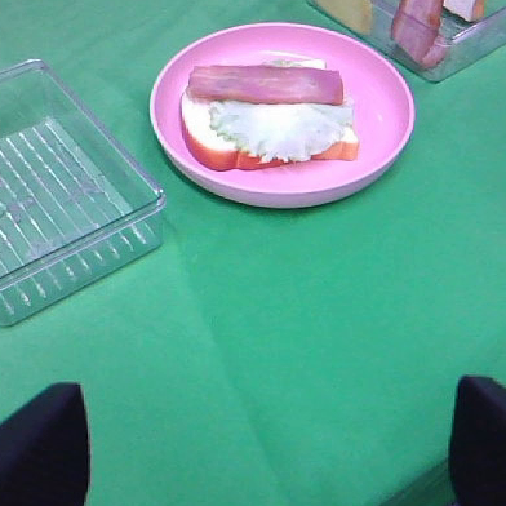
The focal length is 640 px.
> How far apart are the fingertips and the bacon strip @ (248, 84)?
roughly 44 cm
